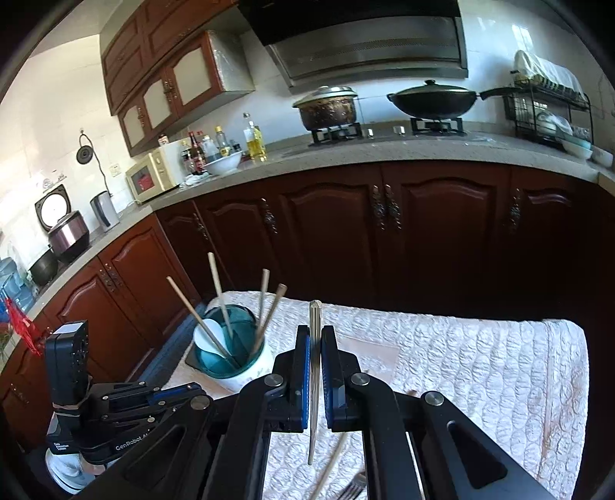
need distance the spot at pixel (480, 125) to the spot at pixel (250, 210)
Report lengths in centimetres. Number only. 112.9
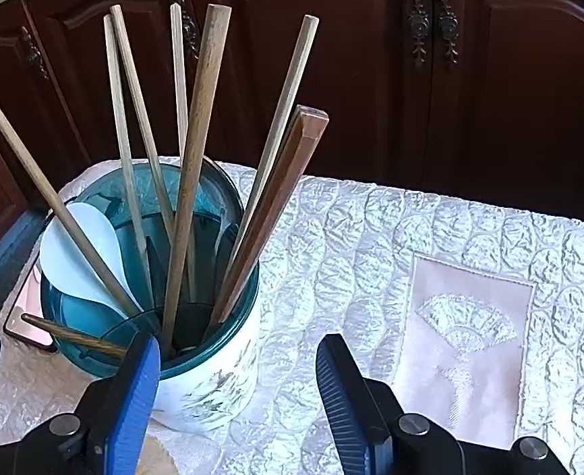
need distance the spot at pixel (376, 118) to the spot at pixel (516, 270)
Report lengths in centimetres. Number only. 48.6
